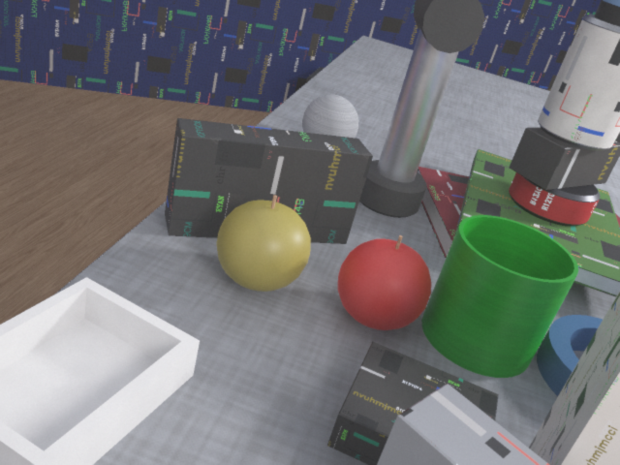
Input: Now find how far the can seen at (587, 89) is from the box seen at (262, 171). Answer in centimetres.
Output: 30.8
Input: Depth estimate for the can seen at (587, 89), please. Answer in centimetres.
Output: 56.7
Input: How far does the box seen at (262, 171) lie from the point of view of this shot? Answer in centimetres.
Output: 50.2
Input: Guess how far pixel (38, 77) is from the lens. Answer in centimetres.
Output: 261.0
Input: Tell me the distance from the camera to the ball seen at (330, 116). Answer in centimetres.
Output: 70.5
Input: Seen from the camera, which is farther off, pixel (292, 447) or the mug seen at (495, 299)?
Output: mug seen at (495, 299)
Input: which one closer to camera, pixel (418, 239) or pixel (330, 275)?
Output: pixel (330, 275)
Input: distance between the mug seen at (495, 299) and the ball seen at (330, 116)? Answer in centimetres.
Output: 34.9
